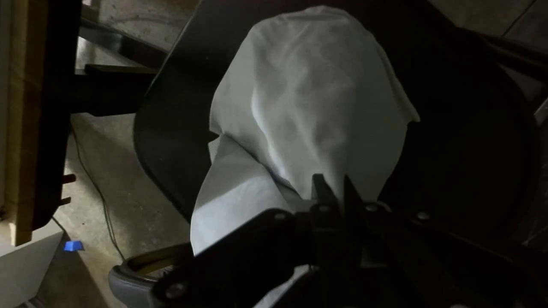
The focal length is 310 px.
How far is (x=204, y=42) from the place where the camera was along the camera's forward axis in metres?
0.39

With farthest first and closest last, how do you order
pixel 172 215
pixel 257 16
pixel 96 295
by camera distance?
pixel 96 295 → pixel 172 215 → pixel 257 16

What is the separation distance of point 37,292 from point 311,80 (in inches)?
109.50

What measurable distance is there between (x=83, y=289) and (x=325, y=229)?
237.9 cm

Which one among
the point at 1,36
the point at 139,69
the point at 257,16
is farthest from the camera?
the point at 139,69

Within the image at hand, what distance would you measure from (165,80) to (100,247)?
1761 millimetres

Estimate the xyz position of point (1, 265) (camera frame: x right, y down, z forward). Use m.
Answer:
(-1.409, 0.560, 1.612)

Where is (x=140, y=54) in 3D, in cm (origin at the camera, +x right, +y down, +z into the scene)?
(-58.0, -43.3, 134.6)

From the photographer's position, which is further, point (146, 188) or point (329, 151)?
point (146, 188)

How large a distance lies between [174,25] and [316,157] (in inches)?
52.90

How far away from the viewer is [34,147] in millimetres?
574

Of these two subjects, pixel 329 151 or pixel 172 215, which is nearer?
pixel 329 151

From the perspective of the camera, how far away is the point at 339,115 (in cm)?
17.8

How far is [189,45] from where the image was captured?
399mm

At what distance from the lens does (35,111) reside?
1.794ft

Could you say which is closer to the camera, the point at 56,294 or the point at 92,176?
the point at 92,176

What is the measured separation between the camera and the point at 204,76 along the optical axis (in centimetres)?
40.1

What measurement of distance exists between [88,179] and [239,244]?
193.5 cm

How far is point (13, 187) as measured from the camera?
58.2 cm

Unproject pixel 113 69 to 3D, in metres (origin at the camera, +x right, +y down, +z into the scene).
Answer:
(-0.360, -0.192, 0.695)

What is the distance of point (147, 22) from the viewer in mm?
1358

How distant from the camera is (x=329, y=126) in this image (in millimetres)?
176

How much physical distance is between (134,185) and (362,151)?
163.5 centimetres
